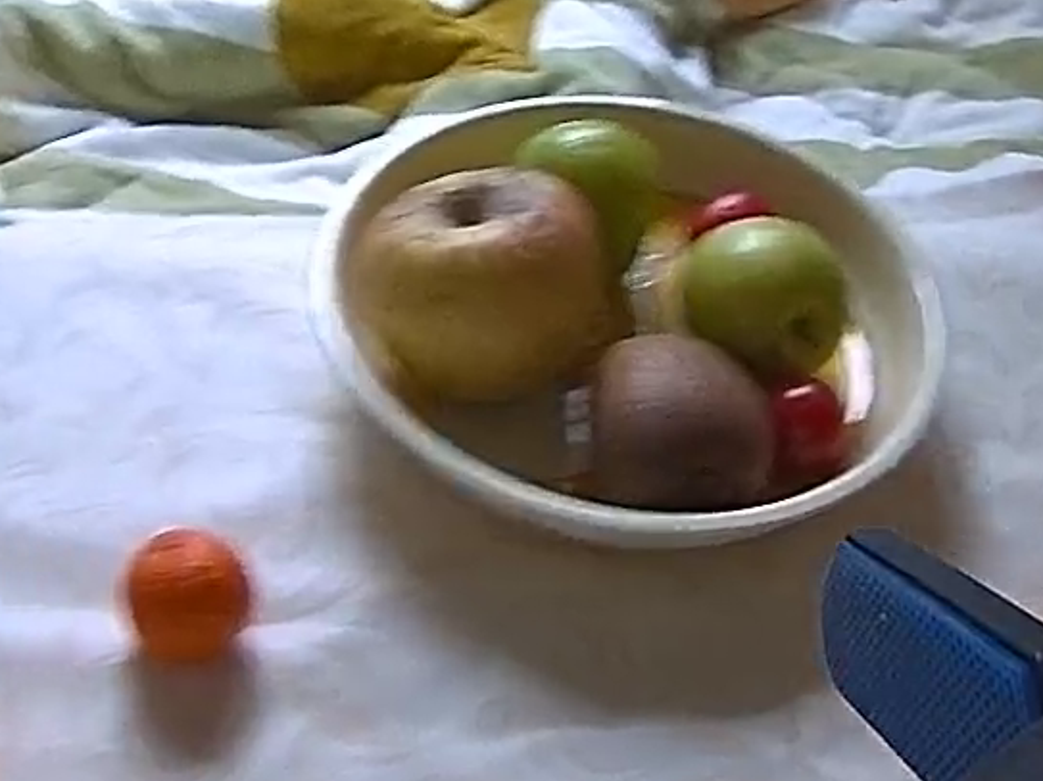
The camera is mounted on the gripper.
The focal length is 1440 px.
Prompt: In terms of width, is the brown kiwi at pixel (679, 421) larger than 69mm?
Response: No

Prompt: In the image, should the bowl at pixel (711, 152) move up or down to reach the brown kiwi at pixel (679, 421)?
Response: down

